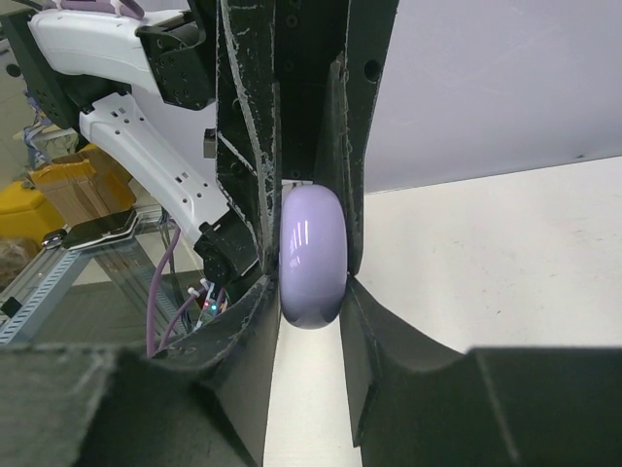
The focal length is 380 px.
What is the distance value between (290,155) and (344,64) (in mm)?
58

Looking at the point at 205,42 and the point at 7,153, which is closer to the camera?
the point at 205,42

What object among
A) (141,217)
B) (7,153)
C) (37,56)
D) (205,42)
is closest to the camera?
(205,42)

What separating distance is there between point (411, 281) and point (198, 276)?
376 mm

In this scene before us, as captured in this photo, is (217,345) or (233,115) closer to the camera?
(217,345)

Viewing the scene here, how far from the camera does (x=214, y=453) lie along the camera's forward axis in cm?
6.1

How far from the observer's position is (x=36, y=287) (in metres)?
0.704

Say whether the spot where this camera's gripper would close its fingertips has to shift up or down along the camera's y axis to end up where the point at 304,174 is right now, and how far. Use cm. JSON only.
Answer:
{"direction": "up", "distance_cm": 5.0}

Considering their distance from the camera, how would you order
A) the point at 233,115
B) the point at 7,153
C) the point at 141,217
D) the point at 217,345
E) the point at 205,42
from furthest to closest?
the point at 7,153 > the point at 141,217 > the point at 205,42 > the point at 233,115 > the point at 217,345

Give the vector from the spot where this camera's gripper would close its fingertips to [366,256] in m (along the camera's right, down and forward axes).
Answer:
(0.083, 0.013, 0.417)

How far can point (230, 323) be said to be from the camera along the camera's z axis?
94 mm

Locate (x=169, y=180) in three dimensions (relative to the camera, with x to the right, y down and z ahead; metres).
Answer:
(-0.167, -0.065, 0.441)

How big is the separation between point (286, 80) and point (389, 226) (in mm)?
461

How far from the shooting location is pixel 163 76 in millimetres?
285

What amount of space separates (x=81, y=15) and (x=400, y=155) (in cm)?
55.0

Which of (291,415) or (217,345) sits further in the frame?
(291,415)

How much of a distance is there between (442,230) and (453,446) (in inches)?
22.15

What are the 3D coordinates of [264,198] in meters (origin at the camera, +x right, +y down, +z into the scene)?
(-0.017, -0.013, 0.137)

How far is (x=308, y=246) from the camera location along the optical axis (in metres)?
0.113

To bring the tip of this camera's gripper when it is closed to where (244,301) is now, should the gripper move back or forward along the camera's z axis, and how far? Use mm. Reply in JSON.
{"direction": "back", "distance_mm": 37}

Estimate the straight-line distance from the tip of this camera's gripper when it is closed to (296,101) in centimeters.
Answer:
8.5

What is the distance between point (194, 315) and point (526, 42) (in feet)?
2.203

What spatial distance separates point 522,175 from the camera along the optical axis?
2.070 ft

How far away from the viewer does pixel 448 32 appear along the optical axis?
59.0 centimetres

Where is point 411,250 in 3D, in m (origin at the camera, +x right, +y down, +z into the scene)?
(0.145, 0.021, 0.555)

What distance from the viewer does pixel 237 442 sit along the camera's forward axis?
6.8 cm

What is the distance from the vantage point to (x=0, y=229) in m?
1.967
